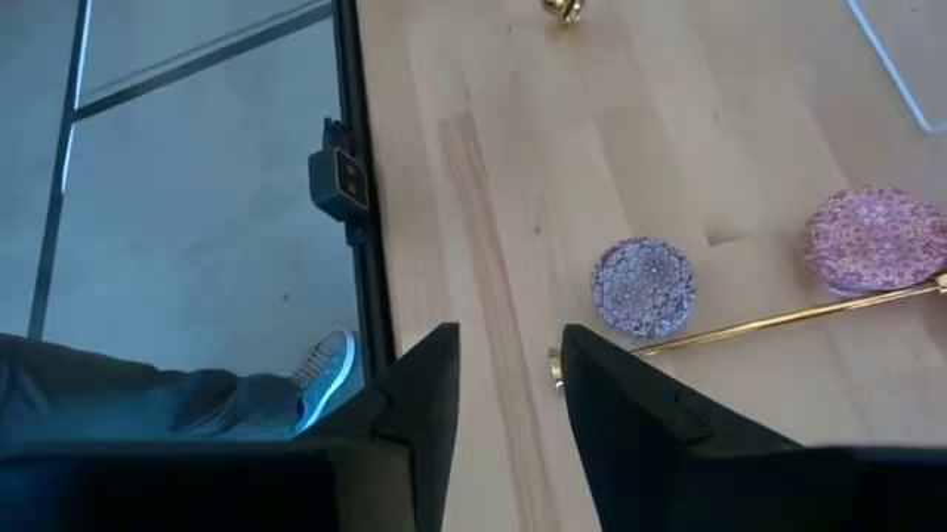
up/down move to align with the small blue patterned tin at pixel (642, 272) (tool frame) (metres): down by 0.053
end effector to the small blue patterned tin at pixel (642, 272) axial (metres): 0.180
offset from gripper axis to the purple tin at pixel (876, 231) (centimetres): right by 21.6 / down by 2.1
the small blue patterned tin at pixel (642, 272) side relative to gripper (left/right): right
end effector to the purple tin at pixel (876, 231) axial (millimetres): 160
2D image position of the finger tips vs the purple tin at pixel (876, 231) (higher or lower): lower
